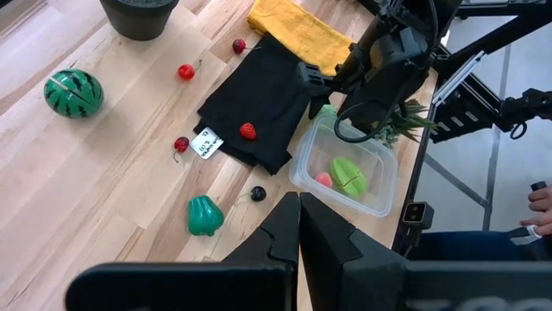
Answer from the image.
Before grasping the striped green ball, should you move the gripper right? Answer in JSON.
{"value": false}
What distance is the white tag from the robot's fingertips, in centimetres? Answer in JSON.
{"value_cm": 35.6}
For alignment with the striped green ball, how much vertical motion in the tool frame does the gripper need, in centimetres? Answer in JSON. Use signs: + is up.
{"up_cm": 1.6}
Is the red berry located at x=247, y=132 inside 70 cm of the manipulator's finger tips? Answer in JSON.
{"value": true}
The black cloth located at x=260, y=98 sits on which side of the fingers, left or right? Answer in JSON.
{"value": "left"}
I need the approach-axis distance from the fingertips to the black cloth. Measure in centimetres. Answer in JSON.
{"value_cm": 40.5}
